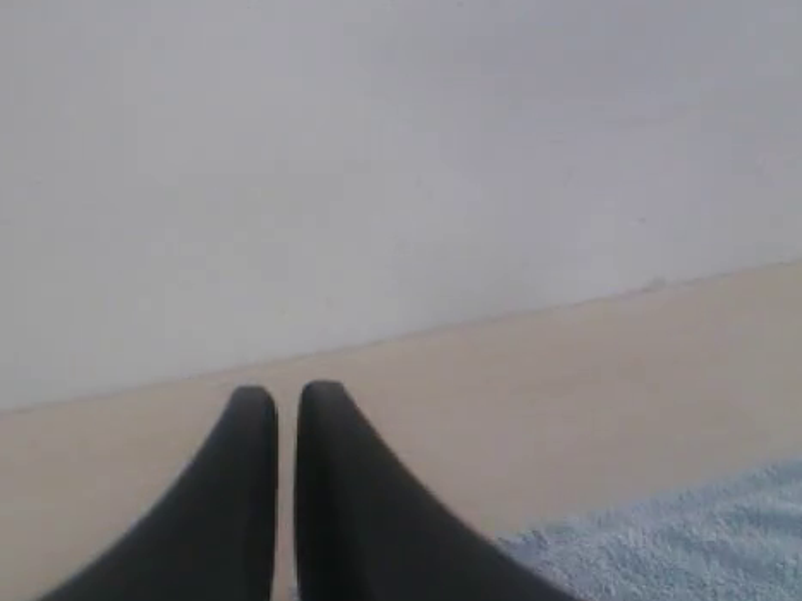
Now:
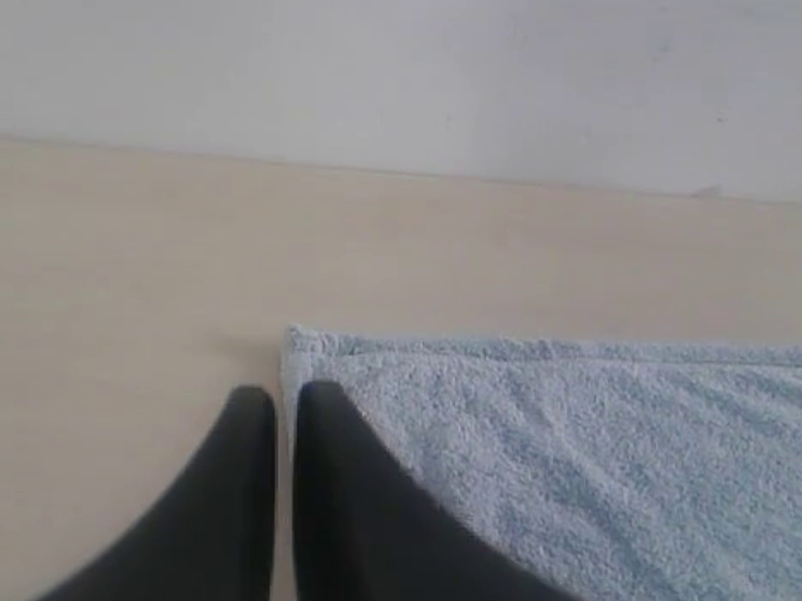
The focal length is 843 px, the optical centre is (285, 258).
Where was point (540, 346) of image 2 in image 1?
[534, 536]
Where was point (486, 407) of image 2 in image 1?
out of view
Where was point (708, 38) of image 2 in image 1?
[606, 162]
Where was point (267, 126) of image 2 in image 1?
[224, 345]
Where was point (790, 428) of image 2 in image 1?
[790, 566]
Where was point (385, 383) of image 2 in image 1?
out of view
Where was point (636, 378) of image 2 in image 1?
[633, 548]
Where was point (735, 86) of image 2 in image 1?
[646, 195]
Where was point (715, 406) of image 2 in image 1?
[714, 560]
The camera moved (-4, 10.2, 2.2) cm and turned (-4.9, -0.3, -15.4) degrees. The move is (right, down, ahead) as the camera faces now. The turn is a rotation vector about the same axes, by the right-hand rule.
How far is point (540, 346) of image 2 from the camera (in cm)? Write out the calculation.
In image 1: (534, 536)
Lens distortion: small
Without the rotation = (534, 536) rotated by (4.9, 0.3, 15.4) degrees = (461, 514)
Shift in y = 514 - 346 = 168 px
Pixels from centre = 514 - 258 = 256 px
Depth = (focal length · move down - pixels from centre · move ahead) / shift = (843 · 10.2 - 256 · 2.2) / 168 = (8598.6 - 563.2) / 168 = 8035.4 / 168 = 47.8 cm
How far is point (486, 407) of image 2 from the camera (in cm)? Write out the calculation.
In image 1: out of view, so can't triangulate
Estimated depth ≈ 43.7 cm
